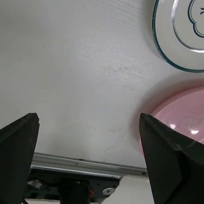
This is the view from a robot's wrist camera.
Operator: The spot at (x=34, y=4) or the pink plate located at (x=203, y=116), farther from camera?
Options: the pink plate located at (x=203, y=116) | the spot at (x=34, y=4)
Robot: the pink plate located at (x=203, y=116)
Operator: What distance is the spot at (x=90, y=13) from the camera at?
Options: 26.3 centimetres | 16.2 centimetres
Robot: 26.3 centimetres
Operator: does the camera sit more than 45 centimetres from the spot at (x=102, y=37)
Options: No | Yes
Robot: No
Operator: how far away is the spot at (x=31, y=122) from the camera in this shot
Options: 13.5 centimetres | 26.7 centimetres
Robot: 13.5 centimetres
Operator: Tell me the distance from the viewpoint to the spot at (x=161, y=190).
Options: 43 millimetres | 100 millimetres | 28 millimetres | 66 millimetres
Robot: 100 millimetres
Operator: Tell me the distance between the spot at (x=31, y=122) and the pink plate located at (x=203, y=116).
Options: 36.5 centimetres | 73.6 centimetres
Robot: 36.5 centimetres
